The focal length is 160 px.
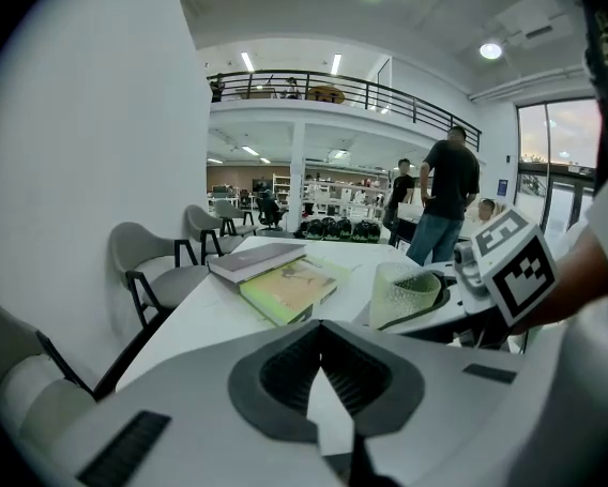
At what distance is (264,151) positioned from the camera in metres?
4.844

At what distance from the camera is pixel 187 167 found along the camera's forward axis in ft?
4.167

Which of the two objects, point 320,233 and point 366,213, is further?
point 366,213

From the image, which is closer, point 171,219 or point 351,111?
point 171,219

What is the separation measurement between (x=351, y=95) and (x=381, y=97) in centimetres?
69.7

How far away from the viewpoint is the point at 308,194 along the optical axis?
3566mm

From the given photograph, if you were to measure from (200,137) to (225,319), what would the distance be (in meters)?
1.896

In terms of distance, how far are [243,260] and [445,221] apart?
150.2cm

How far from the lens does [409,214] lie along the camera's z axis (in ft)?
6.609

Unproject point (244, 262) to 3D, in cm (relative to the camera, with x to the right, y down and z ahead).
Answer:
(-14.1, 4.6, 37.3)

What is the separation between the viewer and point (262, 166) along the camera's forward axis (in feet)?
17.535

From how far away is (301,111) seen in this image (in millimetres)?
2765

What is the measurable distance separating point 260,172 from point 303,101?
3188mm

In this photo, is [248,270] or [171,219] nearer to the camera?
[248,270]

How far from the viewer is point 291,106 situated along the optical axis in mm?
2676

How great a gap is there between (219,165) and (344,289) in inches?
262.73

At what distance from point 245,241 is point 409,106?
4.601 meters

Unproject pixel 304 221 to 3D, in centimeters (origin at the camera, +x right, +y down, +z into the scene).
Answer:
(0.9, -47.7, 340.6)

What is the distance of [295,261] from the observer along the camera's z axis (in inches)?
17.91

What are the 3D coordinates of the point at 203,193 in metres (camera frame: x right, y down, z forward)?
(-1.107, -0.547, 1.608)

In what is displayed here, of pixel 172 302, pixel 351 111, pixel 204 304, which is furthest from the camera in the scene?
pixel 351 111

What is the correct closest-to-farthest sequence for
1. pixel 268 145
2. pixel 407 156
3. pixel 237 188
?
pixel 407 156, pixel 268 145, pixel 237 188

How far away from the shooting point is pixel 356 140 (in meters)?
3.535
